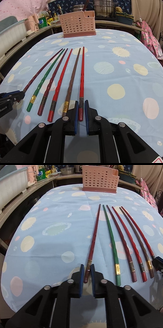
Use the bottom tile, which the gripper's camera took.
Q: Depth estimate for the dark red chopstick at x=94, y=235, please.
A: Roughly 16.4cm.
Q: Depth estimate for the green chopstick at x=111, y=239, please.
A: Roughly 15.7cm.
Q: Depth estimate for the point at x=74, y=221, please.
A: Roughly 19.0cm.
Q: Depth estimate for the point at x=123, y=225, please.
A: Roughly 17.7cm.
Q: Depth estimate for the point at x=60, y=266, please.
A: Roughly 13.4cm.
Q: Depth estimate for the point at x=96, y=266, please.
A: Roughly 13.0cm.
